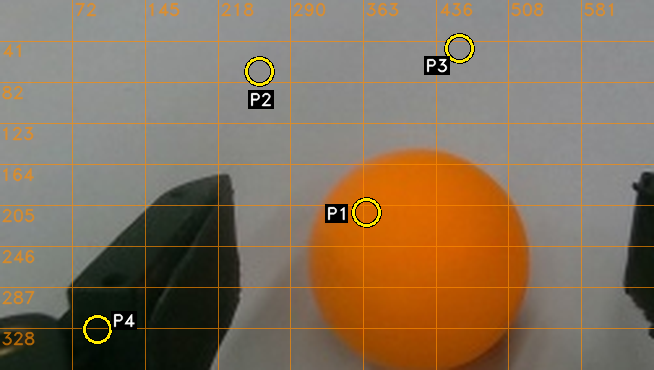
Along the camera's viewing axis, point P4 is 6.5 centimetres out.
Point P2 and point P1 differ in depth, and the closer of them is point P1.
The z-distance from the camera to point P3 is 17.1 centimetres.
